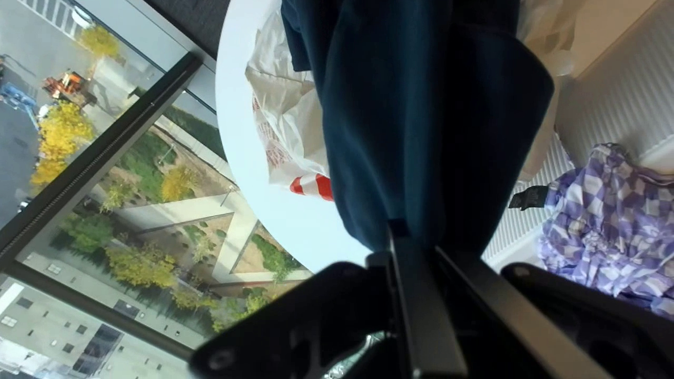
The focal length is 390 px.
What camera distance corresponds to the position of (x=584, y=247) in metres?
0.331

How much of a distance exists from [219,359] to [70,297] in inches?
44.56

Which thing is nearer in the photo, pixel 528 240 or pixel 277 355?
pixel 277 355

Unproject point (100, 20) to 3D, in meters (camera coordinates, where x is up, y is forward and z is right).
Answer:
(0.665, 1.497, -0.923)

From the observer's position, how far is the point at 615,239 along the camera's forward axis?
321mm

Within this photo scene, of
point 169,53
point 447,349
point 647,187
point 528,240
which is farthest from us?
point 169,53

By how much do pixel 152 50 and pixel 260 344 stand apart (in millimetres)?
1724

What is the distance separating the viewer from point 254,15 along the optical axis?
478 millimetres

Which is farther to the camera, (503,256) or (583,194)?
(503,256)

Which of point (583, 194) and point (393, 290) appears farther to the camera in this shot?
point (583, 194)

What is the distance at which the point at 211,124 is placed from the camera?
5.650 ft

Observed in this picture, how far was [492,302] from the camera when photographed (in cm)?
9.8

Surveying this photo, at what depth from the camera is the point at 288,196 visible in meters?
0.708

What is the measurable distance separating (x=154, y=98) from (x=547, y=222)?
1327 mm

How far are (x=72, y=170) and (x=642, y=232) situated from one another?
1.187 metres

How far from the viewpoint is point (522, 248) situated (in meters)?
0.423

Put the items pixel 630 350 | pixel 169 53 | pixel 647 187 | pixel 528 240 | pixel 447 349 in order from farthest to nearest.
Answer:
pixel 169 53 > pixel 528 240 > pixel 647 187 > pixel 630 350 > pixel 447 349

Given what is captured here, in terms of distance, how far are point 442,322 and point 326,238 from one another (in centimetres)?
67.9

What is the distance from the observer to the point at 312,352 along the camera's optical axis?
0.100m

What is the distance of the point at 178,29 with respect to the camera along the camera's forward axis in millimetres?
1457

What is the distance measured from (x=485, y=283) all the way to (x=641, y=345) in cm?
3.8

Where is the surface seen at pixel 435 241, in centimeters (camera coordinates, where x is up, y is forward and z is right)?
(-1.8, 13.7, 3.4)

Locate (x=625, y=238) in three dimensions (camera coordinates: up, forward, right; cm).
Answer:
(-3.8, 31.9, 23.7)
